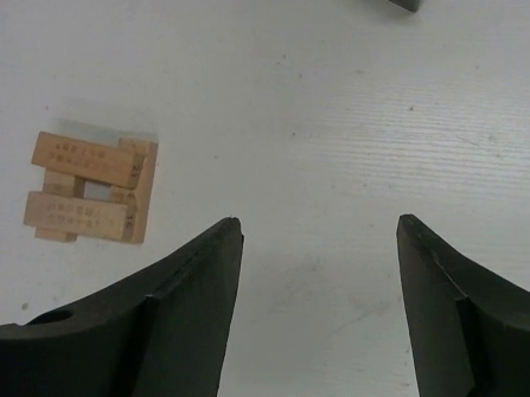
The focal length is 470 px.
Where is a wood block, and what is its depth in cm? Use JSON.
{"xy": [91, 161], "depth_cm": 32.4}
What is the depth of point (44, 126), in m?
0.359
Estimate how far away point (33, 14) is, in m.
0.367
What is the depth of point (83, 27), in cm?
36.3
